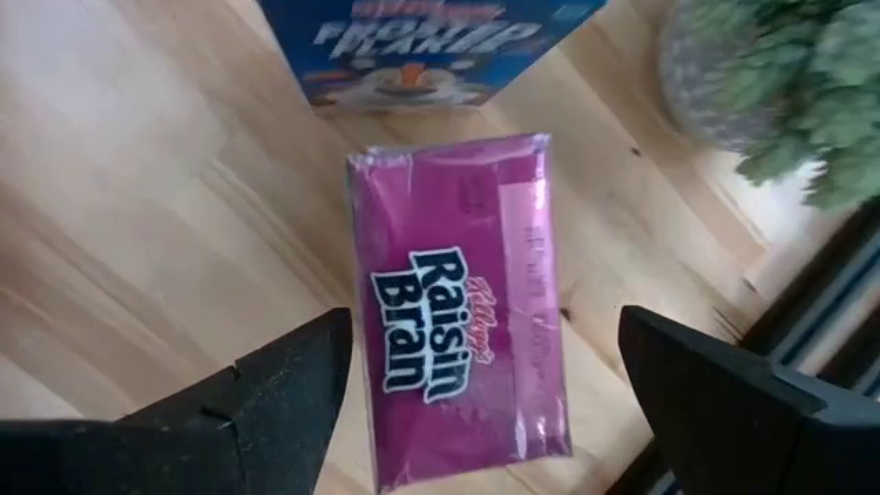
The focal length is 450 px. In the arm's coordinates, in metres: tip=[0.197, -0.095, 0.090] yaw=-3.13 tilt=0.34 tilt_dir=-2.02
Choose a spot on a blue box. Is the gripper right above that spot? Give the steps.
Blue box: pixel (414, 43)
Where the gripper would land: (491, 324)
Gap right in the picture ≈ -0.018 m
Gap up in the picture ≈ 0.069 m
Picture right, in the arm's axes = (cos(yaw), sin(yaw)) = (cos(-3.13), sin(-3.13)) = (-1.000, -0.012)
Picture up, in the arm's axes = (-sin(yaw), cos(yaw)) = (0.012, -1.000)
Move = gap right × picture right + gap up × picture up = -0.018 × (-1.000, -0.012) + 0.069 × (0.012, -1.000) = (0.019, -0.069) m
Target = tip + move = (0.197, -0.095) + (0.019, -0.069) = (0.216, -0.164) m
Distance to move = √(0.019² + (-0.069)²) = 0.072 m
Lined up (within 0.02 m)? 0.072 ≥ 0.02, so no
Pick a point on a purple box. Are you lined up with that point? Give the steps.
Purple box: pixel (461, 310)
Where the gripper would land: (491, 324)
Gap right in the picture ≈ -0.011 m
Gap up in the picture ≈ 0.007 m
Picture right, in the arm's axes = (cos(yaw), sin(yaw)) = (cos(-3.13), sin(-3.13)) = (-1.000, -0.012)
Picture up, in the arm's axes = (-sin(yaw), cos(yaw)) = (0.012, -1.000)
Move = gap right × picture right + gap up × picture up = -0.011 × (-1.000, -0.012) + 0.007 × (0.012, -1.000) = (0.011, -0.007) m
Target = tip + move = (0.197, -0.095) + (0.011, -0.007) = (0.208, -0.102) m
Distance to move = √(0.011² + (-0.007)²) = 0.013 m
Lined up (within 0.02 m)? 0.013 < 0.02, so yes
